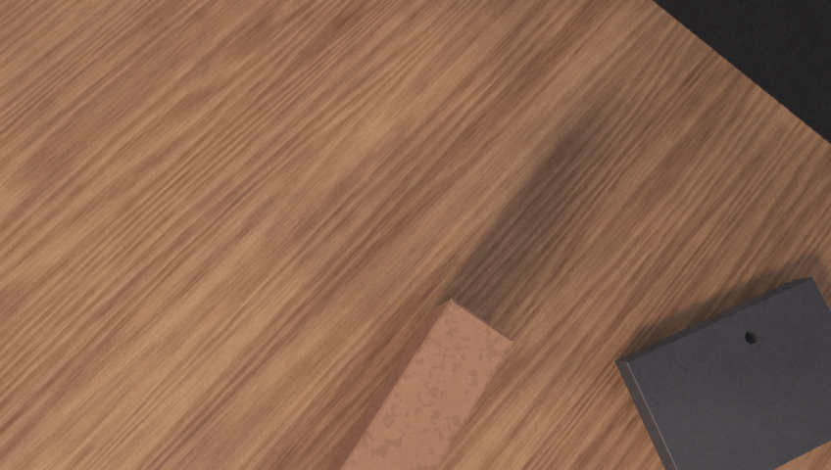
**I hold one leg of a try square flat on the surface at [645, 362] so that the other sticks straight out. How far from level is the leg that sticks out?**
roughly 90 deg

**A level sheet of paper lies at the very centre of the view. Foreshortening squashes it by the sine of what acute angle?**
roughly 78 deg

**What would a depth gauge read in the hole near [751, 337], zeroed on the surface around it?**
roughly 0.005 m

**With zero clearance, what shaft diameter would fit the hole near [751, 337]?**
roughly 0.005 m

